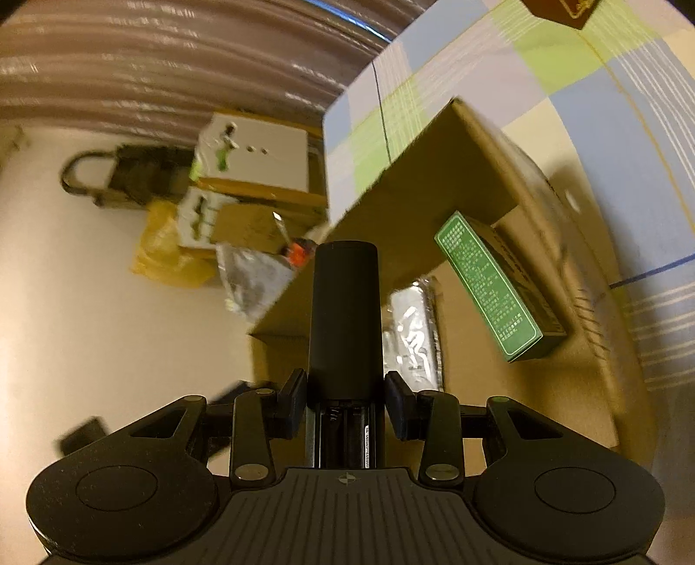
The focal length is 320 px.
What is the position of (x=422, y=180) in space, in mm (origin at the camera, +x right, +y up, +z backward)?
(50, 78, -195)

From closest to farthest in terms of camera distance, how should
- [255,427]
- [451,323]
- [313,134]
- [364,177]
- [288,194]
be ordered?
[255,427] < [451,323] < [364,177] < [288,194] < [313,134]

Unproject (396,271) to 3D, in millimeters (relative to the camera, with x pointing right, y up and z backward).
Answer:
(48, 27, -301)

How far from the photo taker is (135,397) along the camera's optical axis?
1.219 m

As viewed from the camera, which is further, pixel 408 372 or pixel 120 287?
pixel 120 287

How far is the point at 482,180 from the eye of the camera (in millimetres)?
202

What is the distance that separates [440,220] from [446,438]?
0.201 metres

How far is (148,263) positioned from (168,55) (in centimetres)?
96.5

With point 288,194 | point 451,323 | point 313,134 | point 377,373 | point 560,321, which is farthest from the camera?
point 313,134

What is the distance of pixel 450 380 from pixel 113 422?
149.2cm

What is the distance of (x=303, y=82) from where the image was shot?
4.119 ft

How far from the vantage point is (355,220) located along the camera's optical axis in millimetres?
224

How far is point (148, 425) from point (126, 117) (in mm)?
1890

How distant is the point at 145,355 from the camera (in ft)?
4.269

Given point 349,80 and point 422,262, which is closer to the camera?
point 422,262

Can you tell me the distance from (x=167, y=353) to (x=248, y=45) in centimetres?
144.4

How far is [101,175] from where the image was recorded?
1.337 metres

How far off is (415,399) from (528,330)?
0.114m

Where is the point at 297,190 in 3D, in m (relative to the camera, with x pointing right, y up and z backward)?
(-0.162, 0.370, -1.036)

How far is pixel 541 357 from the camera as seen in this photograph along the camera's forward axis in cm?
20.9

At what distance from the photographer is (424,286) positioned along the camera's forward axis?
315mm

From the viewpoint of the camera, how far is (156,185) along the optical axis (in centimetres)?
147.7

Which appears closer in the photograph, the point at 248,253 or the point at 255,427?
the point at 255,427
